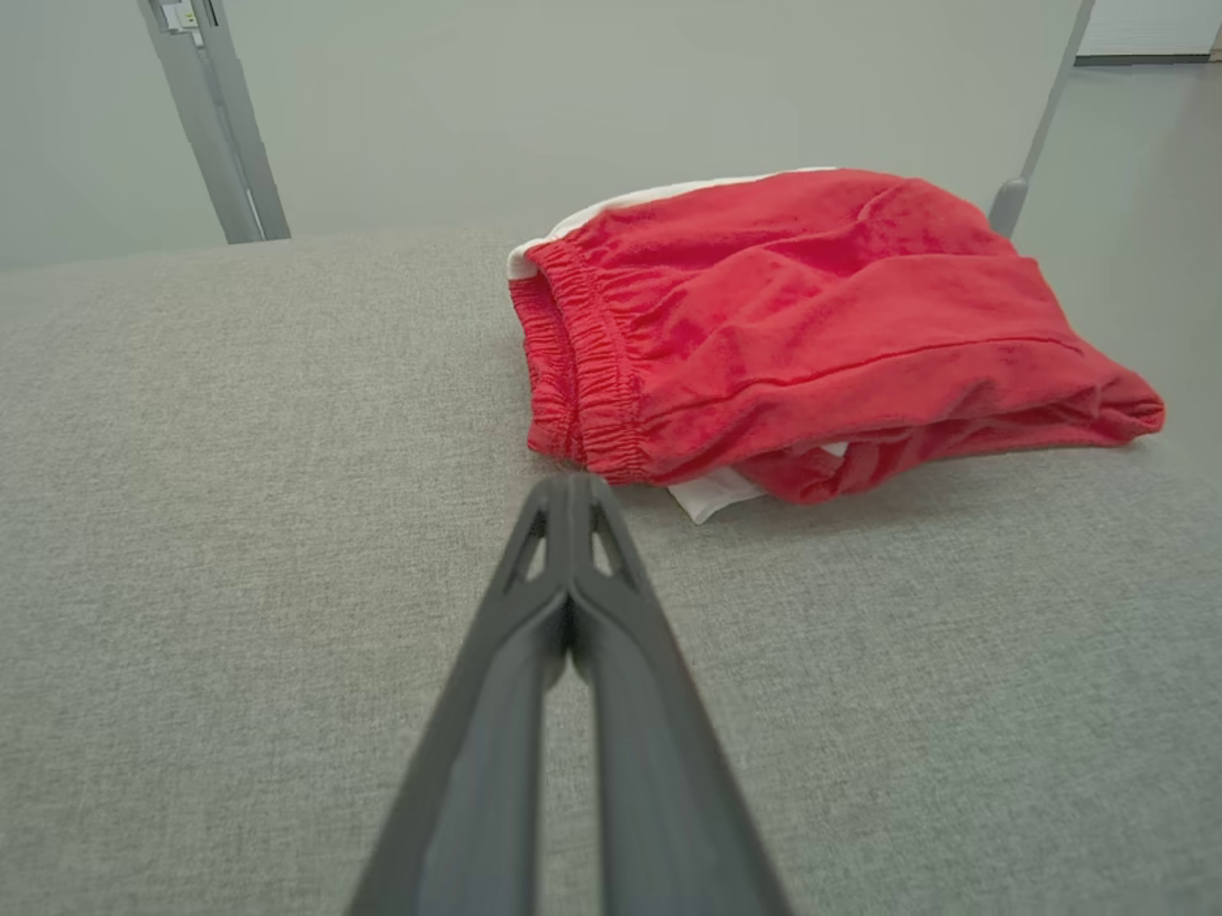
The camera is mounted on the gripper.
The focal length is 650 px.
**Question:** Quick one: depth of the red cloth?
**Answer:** 20.1 cm or so.

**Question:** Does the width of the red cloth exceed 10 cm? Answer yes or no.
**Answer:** Yes.

